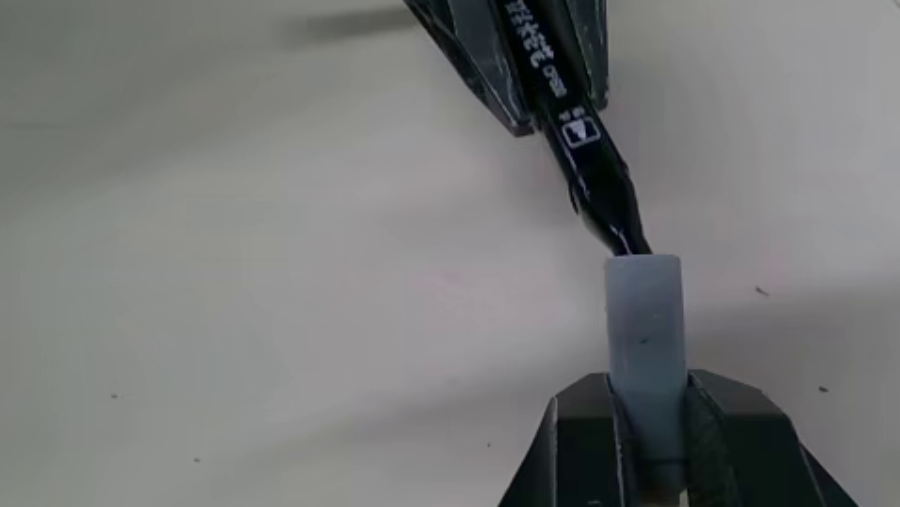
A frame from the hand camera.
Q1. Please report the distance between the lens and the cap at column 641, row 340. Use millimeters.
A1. roughly 95 mm

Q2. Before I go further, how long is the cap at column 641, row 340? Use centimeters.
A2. roughly 3.3 cm

